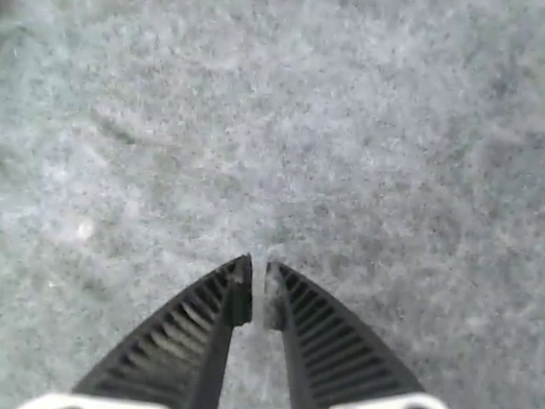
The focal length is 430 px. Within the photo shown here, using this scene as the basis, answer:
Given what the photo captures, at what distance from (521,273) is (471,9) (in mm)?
91

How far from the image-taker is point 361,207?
0.143m

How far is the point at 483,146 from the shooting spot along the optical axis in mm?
141

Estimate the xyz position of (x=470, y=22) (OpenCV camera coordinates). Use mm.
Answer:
(68, -63, 146)

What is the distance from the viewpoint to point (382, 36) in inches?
5.85

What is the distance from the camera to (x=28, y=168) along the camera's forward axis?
0.156 meters

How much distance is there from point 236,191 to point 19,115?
84 millimetres

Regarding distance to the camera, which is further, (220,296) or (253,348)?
(253,348)

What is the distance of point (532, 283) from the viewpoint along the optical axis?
0.135 m

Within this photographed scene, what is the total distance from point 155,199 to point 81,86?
0.164ft

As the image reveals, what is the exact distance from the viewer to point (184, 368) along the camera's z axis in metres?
0.089

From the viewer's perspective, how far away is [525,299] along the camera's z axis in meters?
0.135

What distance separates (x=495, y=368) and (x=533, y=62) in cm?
10.1

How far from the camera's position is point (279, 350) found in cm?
14.2

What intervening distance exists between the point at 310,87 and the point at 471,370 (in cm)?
10.6

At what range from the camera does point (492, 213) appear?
0.455 feet

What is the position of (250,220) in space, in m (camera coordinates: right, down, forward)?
(-0.007, 0.005, 0.146)

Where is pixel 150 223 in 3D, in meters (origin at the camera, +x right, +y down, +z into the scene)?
(-0.041, 0.006, 0.149)

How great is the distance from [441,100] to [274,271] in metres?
0.081

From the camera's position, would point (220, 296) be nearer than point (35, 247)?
Yes

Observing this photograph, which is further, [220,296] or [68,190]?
[68,190]
